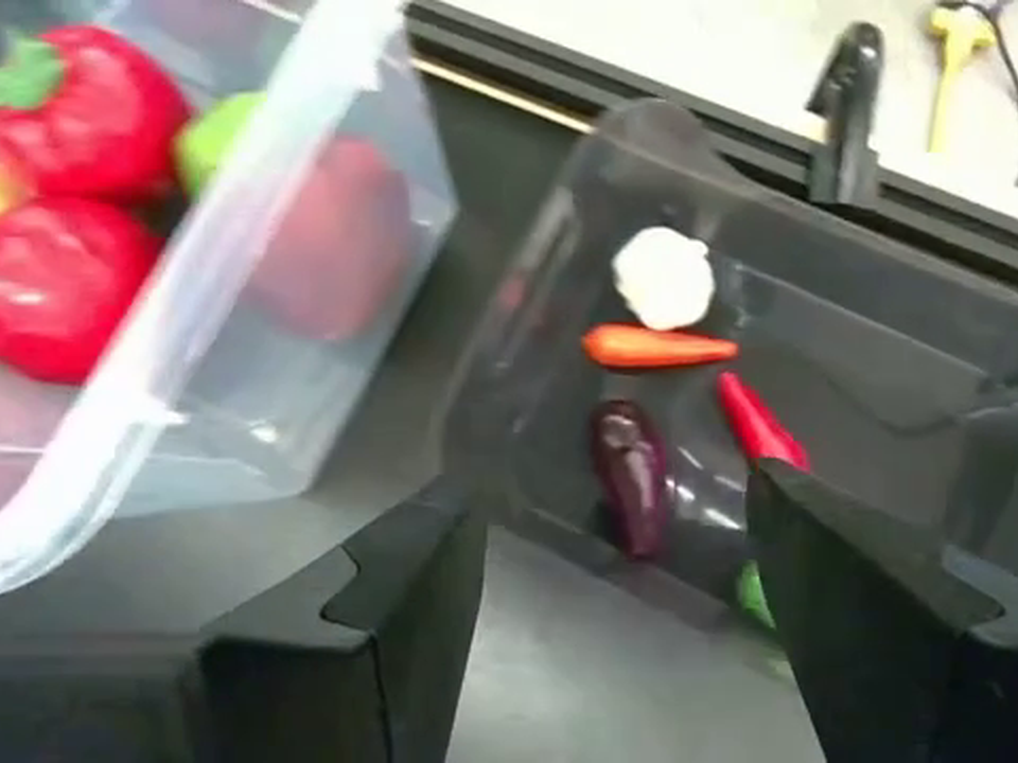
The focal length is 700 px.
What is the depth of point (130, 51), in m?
0.26
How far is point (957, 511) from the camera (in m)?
0.26
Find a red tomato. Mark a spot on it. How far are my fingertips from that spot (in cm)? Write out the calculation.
Where the fingertips would meet: pixel (637, 494), depth ≈ 10.9 cm
Red tomato: pixel (47, 285), depth ≈ 23.5 cm
Ahead = object depth - fingertip depth = 23.5 - 10.9 = 12.6 cm
Right of the fingertips ≈ -19.0 cm
Down from the fingertips ≈ -5.0 cm
Distance = sqrt(ahead^2 + right^2 + down^2) = sqrt(12.6^2 + (-19.0)^2 + (-5.0)^2) = 23.3 cm
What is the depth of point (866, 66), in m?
0.26
